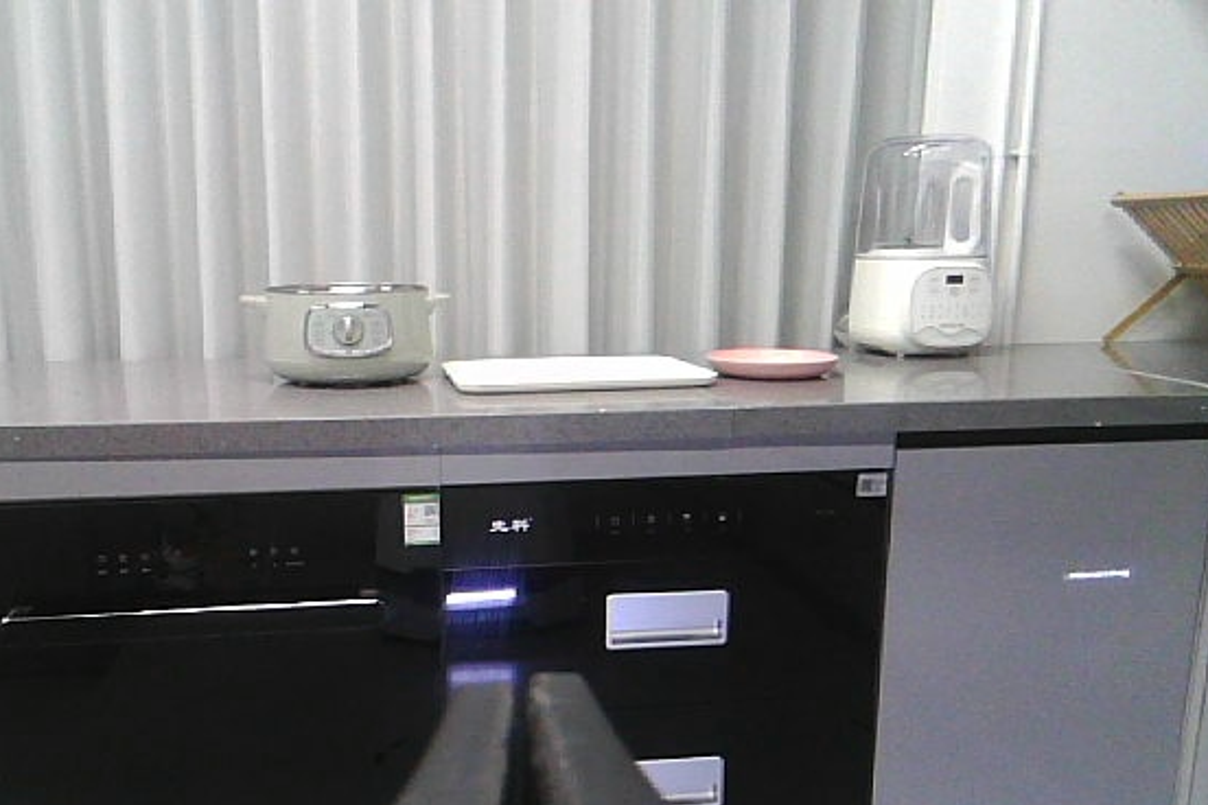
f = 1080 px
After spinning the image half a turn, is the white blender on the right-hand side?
no
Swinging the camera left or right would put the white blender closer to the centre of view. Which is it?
right
